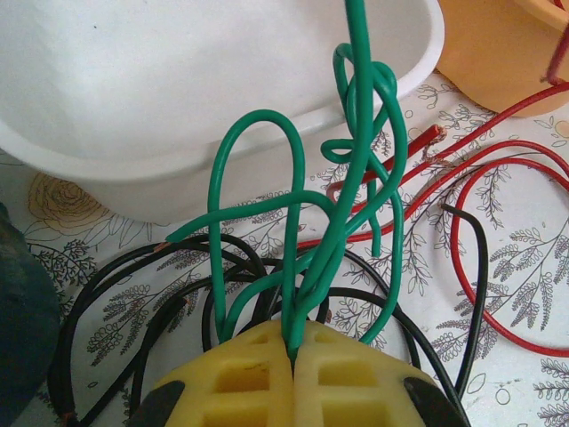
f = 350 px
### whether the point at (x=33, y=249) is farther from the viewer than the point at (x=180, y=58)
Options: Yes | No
No

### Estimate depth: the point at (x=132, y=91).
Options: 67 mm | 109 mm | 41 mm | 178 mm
178 mm

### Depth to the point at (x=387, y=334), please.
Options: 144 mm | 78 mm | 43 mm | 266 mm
144 mm

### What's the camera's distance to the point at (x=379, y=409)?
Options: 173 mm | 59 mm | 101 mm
59 mm

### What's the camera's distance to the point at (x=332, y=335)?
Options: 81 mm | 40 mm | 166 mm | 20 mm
81 mm

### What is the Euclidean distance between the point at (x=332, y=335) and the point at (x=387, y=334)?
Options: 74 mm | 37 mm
74 mm

